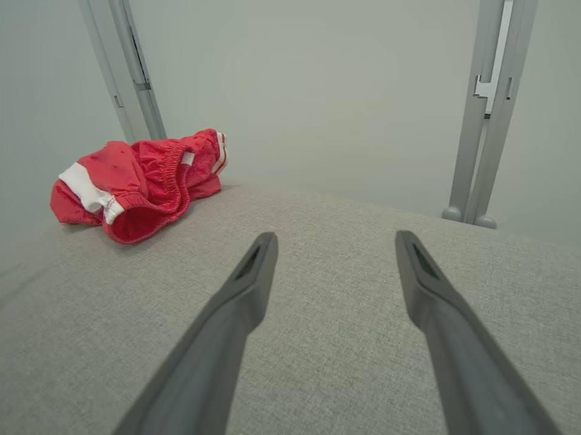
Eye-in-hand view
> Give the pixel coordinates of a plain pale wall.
(332, 91)
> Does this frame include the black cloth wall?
No
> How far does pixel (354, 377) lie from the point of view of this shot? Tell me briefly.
Around 0.180 m.
